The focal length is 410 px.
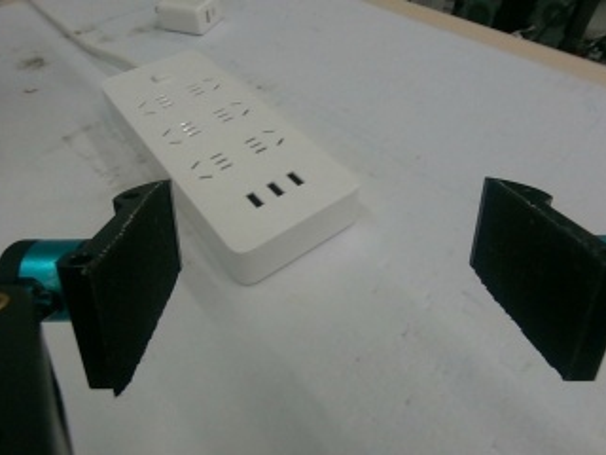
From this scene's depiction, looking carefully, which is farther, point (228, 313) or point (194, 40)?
point (194, 40)

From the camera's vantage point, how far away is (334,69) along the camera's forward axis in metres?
0.382

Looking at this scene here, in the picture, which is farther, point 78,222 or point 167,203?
point 78,222

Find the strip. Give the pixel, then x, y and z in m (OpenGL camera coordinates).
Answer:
[230, 158], at (-0.045, 0.043, -0.252)

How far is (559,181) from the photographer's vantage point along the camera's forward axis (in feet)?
0.918

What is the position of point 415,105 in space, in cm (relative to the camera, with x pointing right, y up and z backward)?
(9.3, 10.1, -34.0)

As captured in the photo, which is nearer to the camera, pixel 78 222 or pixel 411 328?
pixel 411 328

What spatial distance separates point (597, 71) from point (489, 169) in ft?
0.672

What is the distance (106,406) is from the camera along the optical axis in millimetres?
184

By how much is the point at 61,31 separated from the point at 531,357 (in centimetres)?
53.0

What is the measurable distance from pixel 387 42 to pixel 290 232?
28.9 centimetres

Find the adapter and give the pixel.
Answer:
(188,16)

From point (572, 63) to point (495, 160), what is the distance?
19.1 centimetres

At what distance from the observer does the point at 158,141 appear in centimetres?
26.6

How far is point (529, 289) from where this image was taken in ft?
0.303

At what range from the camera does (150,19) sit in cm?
46.2

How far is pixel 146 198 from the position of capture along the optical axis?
0.313ft

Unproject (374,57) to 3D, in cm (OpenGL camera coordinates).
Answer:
(6.8, 16.2, -39.5)

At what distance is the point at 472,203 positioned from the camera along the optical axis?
0.875ft
